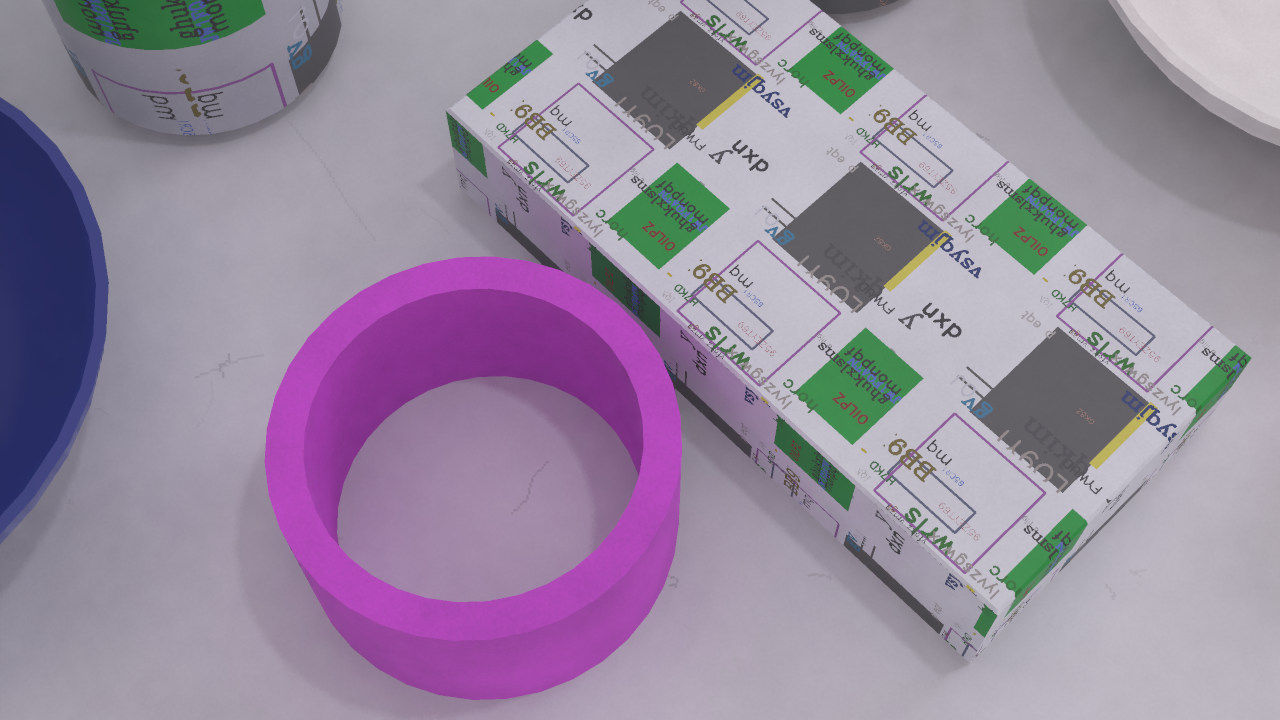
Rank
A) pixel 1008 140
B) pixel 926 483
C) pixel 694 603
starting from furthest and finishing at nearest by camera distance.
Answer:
pixel 1008 140 → pixel 694 603 → pixel 926 483

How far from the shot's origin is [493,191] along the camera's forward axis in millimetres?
464

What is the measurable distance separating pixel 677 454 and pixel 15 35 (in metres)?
0.24

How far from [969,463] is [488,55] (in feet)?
0.61

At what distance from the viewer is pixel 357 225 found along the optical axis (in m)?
0.48

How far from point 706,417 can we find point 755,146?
6.9 cm

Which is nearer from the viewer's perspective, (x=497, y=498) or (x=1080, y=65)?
(x=497, y=498)

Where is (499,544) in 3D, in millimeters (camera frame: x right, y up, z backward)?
(-35, -45, -440)

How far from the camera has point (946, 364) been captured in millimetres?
418

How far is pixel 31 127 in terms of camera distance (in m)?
0.44

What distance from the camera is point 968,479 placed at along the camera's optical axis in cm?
40.5

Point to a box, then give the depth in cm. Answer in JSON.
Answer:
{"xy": [848, 288], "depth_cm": 42.7}

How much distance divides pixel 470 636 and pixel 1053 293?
16.0 centimetres

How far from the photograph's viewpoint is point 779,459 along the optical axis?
433 mm

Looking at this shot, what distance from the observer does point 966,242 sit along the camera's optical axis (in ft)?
1.42

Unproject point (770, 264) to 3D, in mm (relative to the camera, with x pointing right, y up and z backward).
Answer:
(31, 23, -430)

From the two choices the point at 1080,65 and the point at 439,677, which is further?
the point at 1080,65

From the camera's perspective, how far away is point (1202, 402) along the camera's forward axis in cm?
41.3
